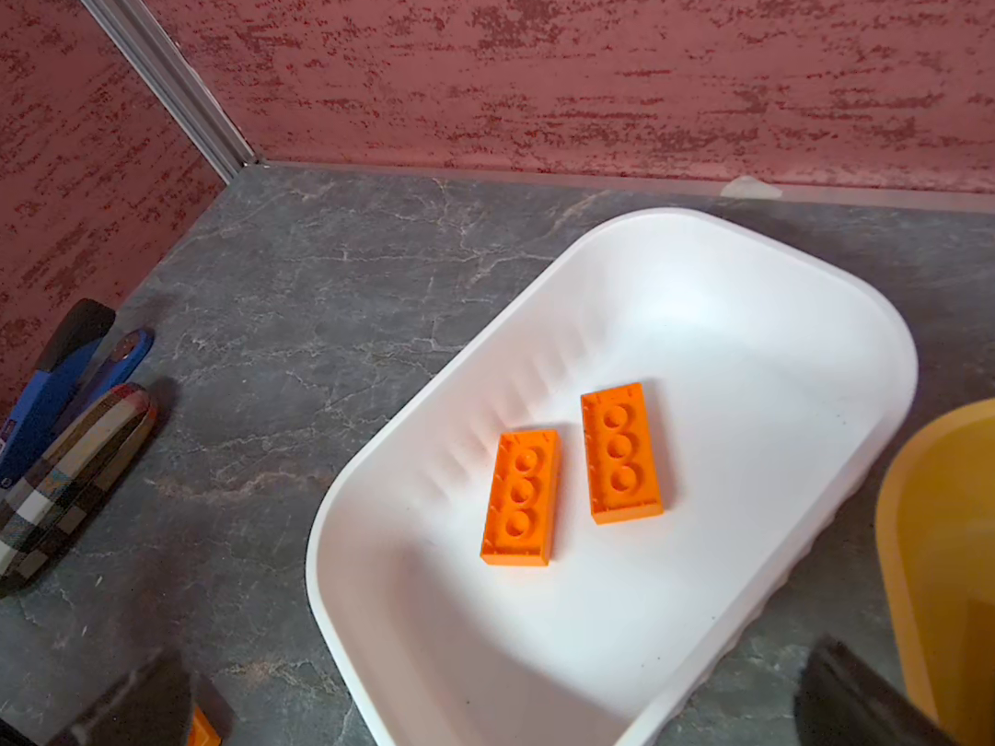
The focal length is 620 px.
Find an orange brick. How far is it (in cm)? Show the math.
Position in the image: (523, 493)
Edge pixels: (514, 565), (531, 431)
Span in the image = sqrt((531 - 514)^2 + (565 - 431)^2) = 135 px
Physical span ≈ 6.6 cm
Depth = focal length * physical span / span in the image = 620 * 6.6 / 135 = 30.3 cm
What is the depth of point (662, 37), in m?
0.368
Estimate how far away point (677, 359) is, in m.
0.331
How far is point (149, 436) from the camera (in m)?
0.473
